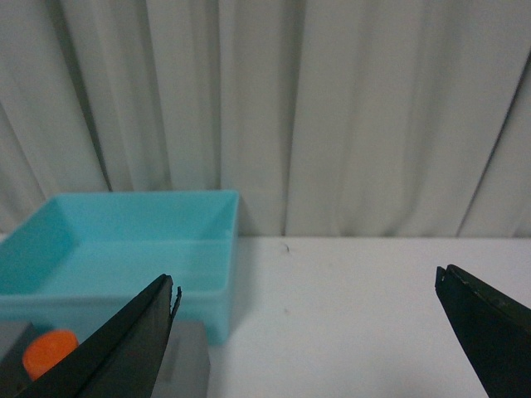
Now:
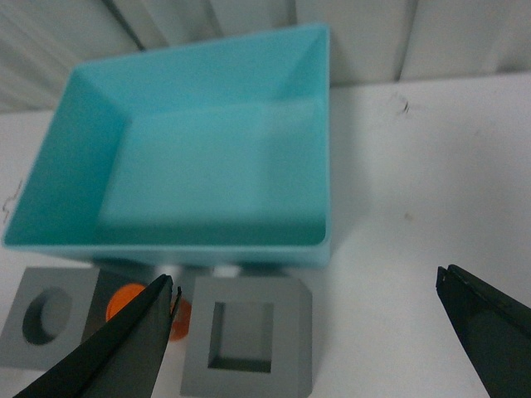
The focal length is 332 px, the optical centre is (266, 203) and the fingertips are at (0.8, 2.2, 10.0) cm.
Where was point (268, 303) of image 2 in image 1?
[176, 337]
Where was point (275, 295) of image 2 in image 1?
[183, 329]
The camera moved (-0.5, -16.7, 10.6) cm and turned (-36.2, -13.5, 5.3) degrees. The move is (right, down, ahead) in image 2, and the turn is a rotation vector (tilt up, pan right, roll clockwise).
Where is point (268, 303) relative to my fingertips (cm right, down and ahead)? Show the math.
Match in image 1: (176, 337)
Lens distortion: small
With the camera's turn undone = (176, 337) rotated by (36.2, 13.5, -5.3) degrees = (263, 121)
Disparity in y = 121 - 303 = -182 px
Pixels from centre = 121 - 203 = -82 px
Depth = (focal length × move down - pixels from centre × move ahead) / disparity = (332 × (-16.7) - (-82) × 10.6) / (-182) = (-5544.4 - (-869.2)) / (-182) = -4675.2 / (-182) = 25.7 cm
Right of the camera = (x - centre x) × depth / focal length = (268 - 266) × 25.7 / 332 = 0.2 cm
Down from the camera = (y - centre y) × depth / focal length = (303 - 203) × 25.7 / 332 = 7.7 cm
Offset = (right, down, depth) - fingertips = (0.2, 7.7, 25.7) - (0.8, 2.2, 10.0) = (-0.6, 5.5, 15.7) cm
Between the fingers? no
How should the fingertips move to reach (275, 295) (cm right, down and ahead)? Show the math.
Match in image 1: (183, 329)
Lens distortion: small
With the camera's turn undone = (183, 329) rotated by (36.2, 13.5, -5.3) degrees = (268, 113)
Disparity in y = 113 - 295 = -182 px
Pixels from centre = 113 - 203 = -90 px
Depth = (focal length × move down - pixels from centre × move ahead) / disparity = (332 × (-16.7) - (-90) × 10.6) / (-182) = (-5544.4 - (-954)) / (-182) = -4590.4 / (-182) = 25.2 cm
Right of the camera = (x - centre x) × depth / focal length = (275 - 266) × 25.2 / 332 = 0.7 cm
Down from the camera = (y - centre y) × depth / focal length = (295 - 203) × 25.2 / 332 = 7.0 cm
Offset = (right, down, depth) - fingertips = (0.7, 7.0, 25.2) - (0.8, 2.2, 10.0) = (-0.1, 4.8, 15.2) cm
Between the fingers? no
